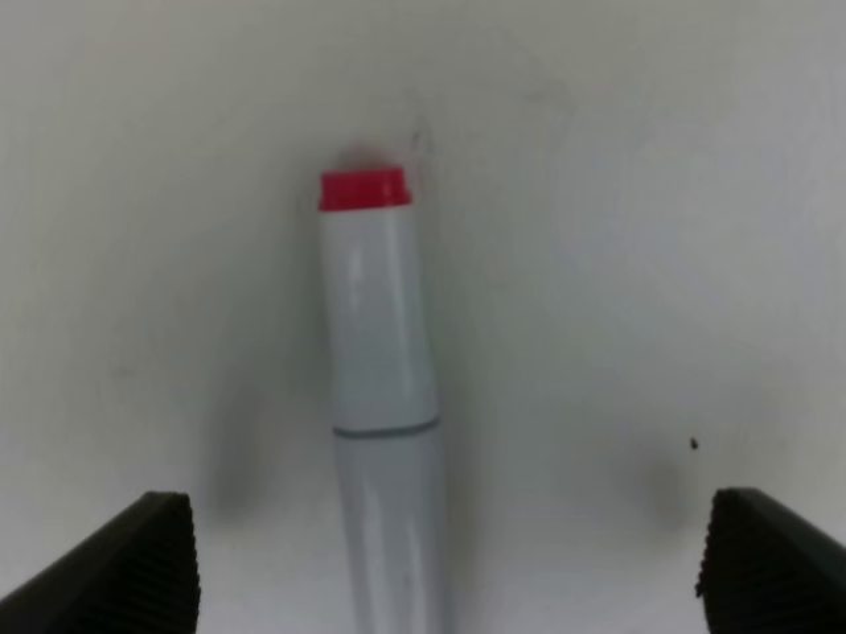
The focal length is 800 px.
Check: the marker @ (384, 436) lies to the left of the end effector? True or false?

True

tell me up or down in the wrist image to point at the marker @ (384, 436)
Answer in a sentence.

Go up to aim at the marker @ (384, 436).

